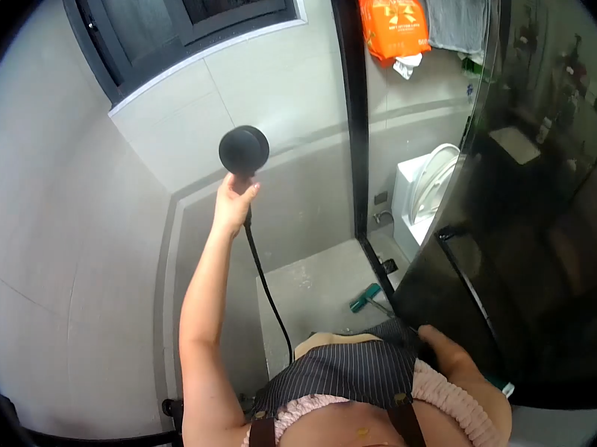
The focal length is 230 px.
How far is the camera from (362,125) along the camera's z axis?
0.843 meters

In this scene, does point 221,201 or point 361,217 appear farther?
point 361,217

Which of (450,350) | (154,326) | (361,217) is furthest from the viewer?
(361,217)

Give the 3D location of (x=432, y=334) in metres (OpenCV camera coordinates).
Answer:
(0.395, 0.331, 0.541)

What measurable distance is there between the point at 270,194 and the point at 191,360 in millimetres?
866

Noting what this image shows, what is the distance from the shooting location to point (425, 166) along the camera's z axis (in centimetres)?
92.5

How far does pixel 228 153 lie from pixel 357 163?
0.793m

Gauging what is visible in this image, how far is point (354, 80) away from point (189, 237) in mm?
896

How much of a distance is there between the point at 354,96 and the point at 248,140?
0.584 m

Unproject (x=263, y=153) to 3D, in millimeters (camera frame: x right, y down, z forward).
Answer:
(-59, -118, 372)

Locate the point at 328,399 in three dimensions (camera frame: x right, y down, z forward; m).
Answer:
(0.038, 0.241, 0.245)

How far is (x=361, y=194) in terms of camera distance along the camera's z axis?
1.226 meters

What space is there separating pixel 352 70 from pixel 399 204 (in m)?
0.826

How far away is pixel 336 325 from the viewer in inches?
55.51

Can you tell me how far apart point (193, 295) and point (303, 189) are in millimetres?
828

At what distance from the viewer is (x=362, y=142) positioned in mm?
935

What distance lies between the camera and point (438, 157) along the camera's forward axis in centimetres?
87.5

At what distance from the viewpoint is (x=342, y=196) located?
1216 millimetres

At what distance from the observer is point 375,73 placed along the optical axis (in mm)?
683

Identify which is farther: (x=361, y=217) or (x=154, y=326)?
(x=361, y=217)

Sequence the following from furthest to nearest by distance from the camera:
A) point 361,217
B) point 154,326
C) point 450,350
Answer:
point 361,217, point 154,326, point 450,350

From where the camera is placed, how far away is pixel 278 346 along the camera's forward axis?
135.4cm
